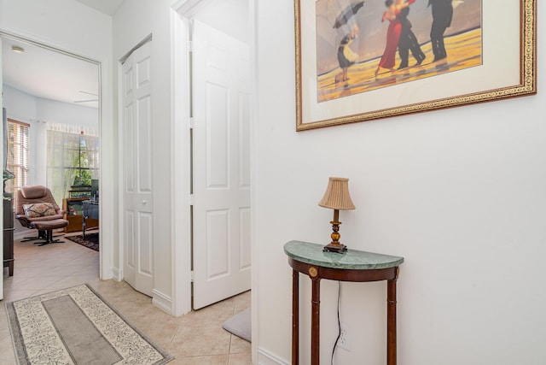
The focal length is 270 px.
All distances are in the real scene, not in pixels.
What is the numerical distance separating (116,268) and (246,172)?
1890 millimetres

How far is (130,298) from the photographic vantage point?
8.24ft

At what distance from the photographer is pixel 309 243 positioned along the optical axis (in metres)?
1.37

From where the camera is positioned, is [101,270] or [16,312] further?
[101,270]

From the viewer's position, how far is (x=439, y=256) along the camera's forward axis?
3.30 ft

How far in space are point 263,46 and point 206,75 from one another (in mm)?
927

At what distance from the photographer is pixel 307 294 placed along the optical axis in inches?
55.7

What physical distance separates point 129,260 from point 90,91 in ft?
13.4

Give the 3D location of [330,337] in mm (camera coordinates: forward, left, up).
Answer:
(1313, -284, -762)

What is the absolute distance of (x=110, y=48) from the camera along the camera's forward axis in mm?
3080

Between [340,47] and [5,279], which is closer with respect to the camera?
[340,47]

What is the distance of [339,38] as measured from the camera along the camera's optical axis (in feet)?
4.07

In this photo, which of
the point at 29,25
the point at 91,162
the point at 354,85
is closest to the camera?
the point at 354,85

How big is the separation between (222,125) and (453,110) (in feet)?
6.15

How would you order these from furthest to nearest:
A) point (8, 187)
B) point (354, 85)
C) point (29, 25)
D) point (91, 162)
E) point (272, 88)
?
point (91, 162) → point (8, 187) → point (29, 25) → point (272, 88) → point (354, 85)

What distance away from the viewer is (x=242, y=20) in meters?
2.57

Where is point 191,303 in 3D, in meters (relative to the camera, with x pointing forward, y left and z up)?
(2.27, 0.69, -1.02)

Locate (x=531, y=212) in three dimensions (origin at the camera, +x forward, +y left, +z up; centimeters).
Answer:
(84, -82, -9)

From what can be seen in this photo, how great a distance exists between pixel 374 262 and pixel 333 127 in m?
0.64

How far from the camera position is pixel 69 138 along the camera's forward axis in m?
6.02

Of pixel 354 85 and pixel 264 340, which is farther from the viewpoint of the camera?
pixel 264 340

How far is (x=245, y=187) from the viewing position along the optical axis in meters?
2.61

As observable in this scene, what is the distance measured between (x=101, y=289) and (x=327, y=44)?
3.04 meters
